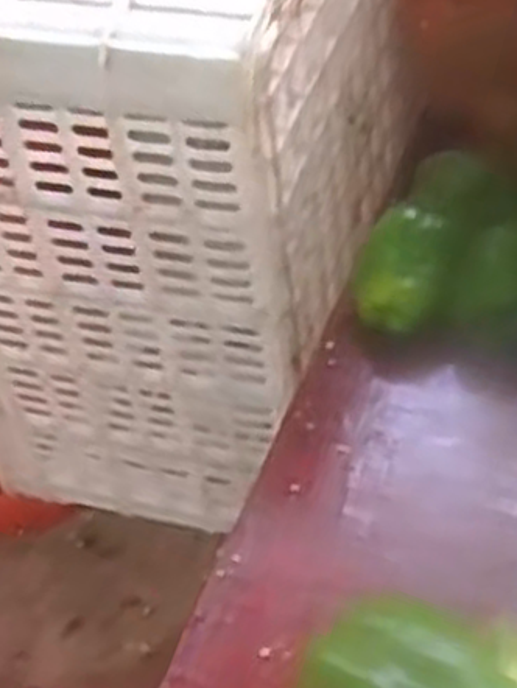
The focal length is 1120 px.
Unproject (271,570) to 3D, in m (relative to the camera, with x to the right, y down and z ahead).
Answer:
(0.008, 0.125, 0.644)

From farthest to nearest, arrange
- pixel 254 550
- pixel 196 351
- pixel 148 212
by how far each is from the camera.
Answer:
pixel 196 351 > pixel 148 212 > pixel 254 550

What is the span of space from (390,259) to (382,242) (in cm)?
1.3

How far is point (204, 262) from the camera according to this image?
29.36 inches

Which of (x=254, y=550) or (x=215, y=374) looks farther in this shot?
(x=215, y=374)

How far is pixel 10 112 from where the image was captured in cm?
69.7

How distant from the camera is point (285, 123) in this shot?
26.87 inches

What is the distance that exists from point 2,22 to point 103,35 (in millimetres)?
75

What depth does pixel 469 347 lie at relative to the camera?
0.723m

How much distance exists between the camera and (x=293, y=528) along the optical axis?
662 mm

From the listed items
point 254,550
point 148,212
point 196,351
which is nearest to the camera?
point 254,550

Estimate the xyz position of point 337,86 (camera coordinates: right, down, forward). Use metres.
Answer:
(0.055, -0.181, 0.773)

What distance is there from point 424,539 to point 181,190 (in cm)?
25.6

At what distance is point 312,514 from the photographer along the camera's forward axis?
0.666 metres

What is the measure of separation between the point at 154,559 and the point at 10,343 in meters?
0.246

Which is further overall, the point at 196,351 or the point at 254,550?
the point at 196,351

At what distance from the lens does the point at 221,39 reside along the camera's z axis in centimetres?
65.2

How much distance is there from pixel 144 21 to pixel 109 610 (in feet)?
1.697

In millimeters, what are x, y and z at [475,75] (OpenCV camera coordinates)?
(153, -189, 773)

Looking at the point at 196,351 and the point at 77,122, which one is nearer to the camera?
the point at 77,122

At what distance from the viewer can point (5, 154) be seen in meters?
0.719

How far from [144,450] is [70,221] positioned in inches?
9.74

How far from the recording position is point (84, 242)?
2.520 ft
